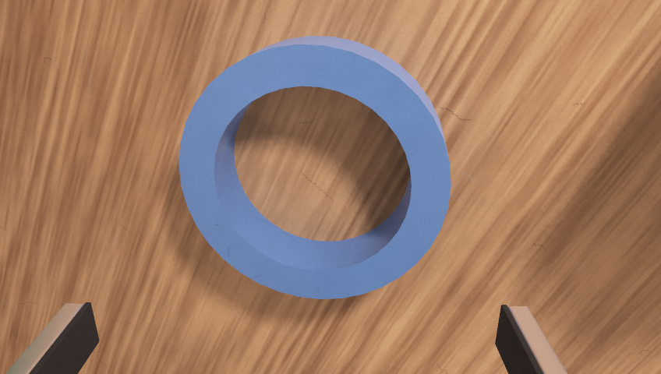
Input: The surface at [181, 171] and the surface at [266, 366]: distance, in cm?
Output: It's about 12.5 cm.
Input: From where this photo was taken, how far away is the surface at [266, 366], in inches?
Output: Estimated at 10.2 in.
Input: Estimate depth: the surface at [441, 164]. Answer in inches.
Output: 6.8 in, roughly.
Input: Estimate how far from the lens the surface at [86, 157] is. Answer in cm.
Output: Depth: 22.2 cm.
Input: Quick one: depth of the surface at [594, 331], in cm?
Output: 22.0 cm.
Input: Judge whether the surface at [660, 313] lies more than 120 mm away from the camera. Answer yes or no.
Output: Yes.
